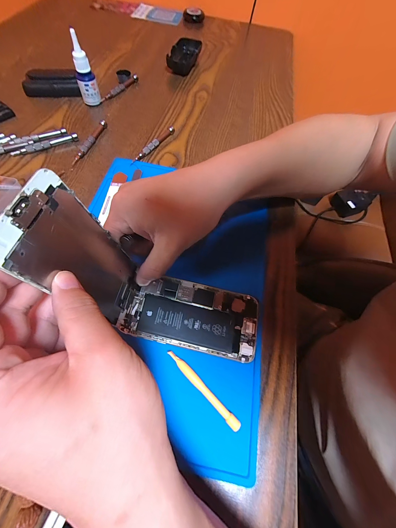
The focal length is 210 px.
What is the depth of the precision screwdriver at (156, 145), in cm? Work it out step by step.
Edge pixels: (134, 161), (174, 128)
Real size across the line of sight ≈ 8.2 cm
Size in the image = √((174 - 134)² + (161 - 128)²) = 52 px
Depth = focal length × real size / size in the image = 210 × 8.2 / 52 = 33.1 cm
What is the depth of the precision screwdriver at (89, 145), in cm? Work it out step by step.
Edge pixels: (106, 121), (71, 165)
Real size across the line of sight ≈ 8.6 cm
Size in the image = √((106 - 71)² + (165 - 121)²) = 56 px
Depth = focal length × real size / size in the image = 210 × 8.6 / 56 = 32.2 cm
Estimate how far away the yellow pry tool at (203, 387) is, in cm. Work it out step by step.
Edge pixels: (170, 351), (239, 429)
Real size across the line of sight ≈ 9.3 cm
Size in the image = √((239 - 170)² + (429 - 351)²) = 104 px
Depth = focal length × real size / size in the image = 210 × 9.3 / 104 = 18.8 cm
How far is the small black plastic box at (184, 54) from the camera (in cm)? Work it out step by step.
Edge pixels: (189, 38), (175, 74)
Real size across the line of sight ≈ 8.3 cm
Size in the image = √((189 - 175)² + (74 - 38)²) = 39 px
Depth = focal length × real size / size in the image = 210 × 8.3 / 39 = 44.7 cm
